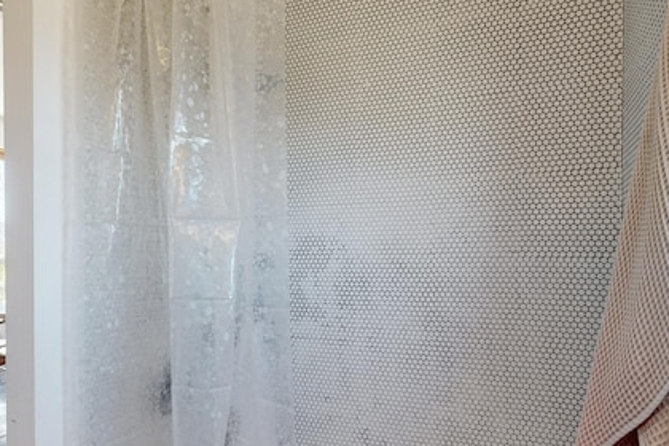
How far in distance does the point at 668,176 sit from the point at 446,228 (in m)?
0.59

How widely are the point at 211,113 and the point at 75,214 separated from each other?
1.27 ft

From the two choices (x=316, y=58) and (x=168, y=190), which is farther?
(x=316, y=58)

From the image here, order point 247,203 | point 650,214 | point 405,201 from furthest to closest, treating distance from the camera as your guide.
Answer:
1. point 405,201
2. point 247,203
3. point 650,214

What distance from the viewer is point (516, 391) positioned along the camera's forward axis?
4.27ft

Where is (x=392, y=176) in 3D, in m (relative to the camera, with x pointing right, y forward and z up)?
(0.16, 1.44, 0.13)

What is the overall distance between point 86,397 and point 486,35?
1.34 metres

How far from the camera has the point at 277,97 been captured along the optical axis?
1.14m

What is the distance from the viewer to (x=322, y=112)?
60.5 inches

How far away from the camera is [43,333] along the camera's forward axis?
39.2 inches

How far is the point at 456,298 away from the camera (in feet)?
4.46

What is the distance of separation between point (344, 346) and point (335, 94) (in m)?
0.74

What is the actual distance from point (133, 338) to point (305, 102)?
0.86 metres

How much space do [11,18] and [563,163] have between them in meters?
1.31

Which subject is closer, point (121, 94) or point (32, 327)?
point (32, 327)

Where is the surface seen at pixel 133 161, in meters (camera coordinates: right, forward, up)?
(-0.50, 1.21, 0.15)

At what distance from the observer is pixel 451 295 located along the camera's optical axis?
1.36 m

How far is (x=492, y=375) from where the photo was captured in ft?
4.33

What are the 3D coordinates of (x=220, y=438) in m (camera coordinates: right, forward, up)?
(-0.26, 1.06, -0.48)

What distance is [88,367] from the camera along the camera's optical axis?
1083 mm

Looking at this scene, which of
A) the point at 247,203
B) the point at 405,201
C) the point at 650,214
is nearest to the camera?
the point at 650,214

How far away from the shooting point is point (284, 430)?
1.08 meters
